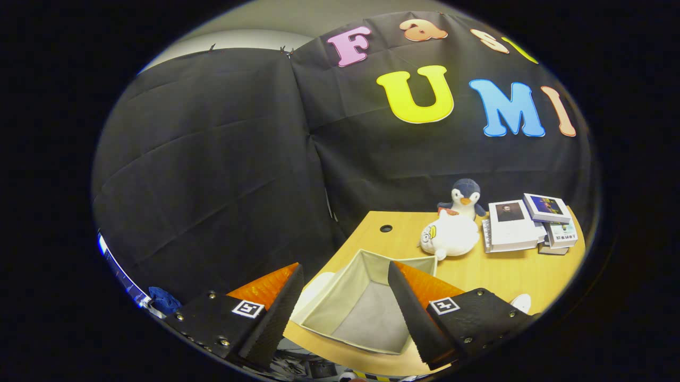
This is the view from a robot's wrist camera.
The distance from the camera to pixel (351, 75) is 27 inches.
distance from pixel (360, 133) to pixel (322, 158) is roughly 12 inches
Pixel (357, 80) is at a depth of 27 inches.
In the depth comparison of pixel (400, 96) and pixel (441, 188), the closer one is pixel (400, 96).
